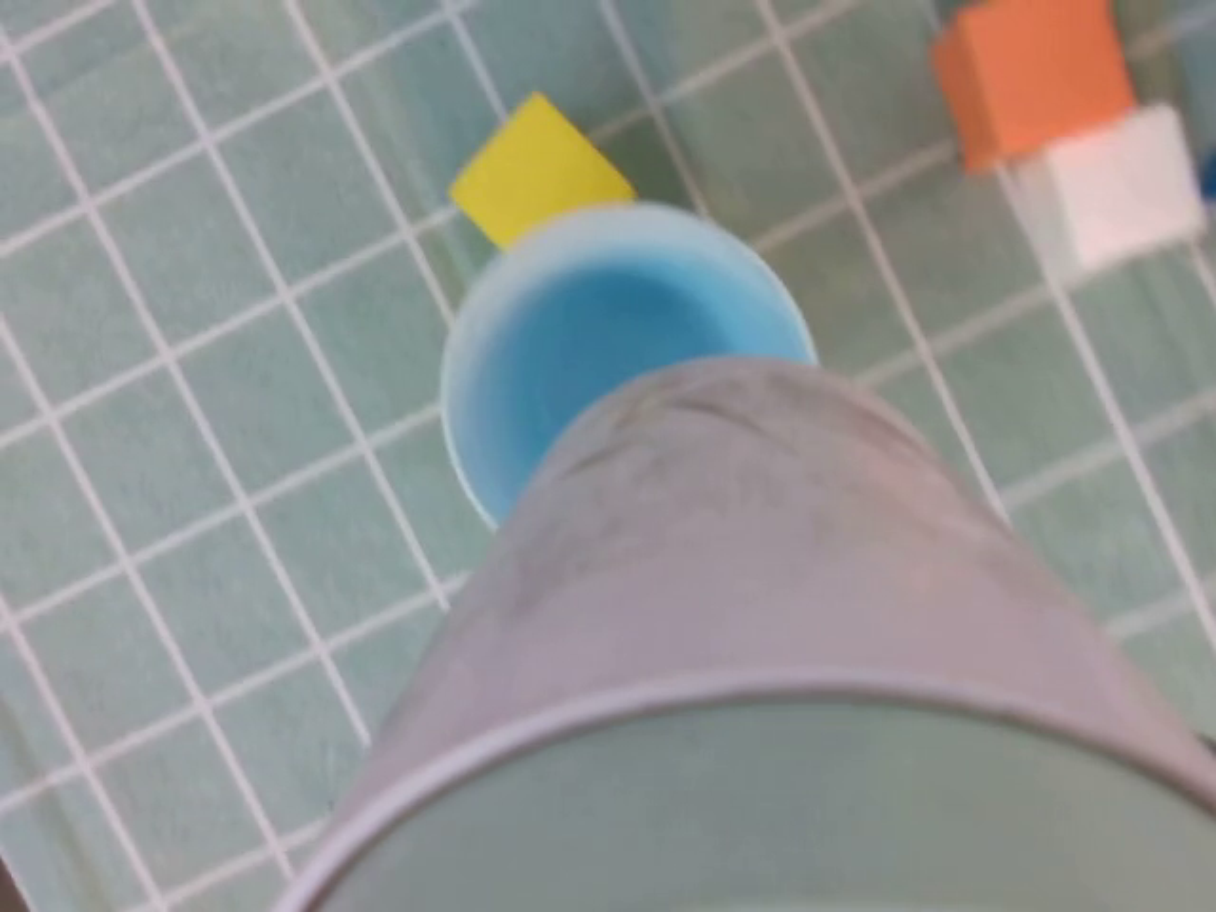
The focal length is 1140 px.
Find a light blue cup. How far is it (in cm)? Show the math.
Position in the image: (589, 360)
Edges: (443, 416), (756, 255)
Apparent span = √((756 − 443)² + (416 − 255)²) = 352 px
True span ≈ 7.5 cm
Distance from the camera = focal length × true span / apparent span = 1140 × 7.5 / 352 = 24.3 cm
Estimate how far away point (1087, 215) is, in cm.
31.7
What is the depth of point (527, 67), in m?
0.346
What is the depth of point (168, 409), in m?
0.355
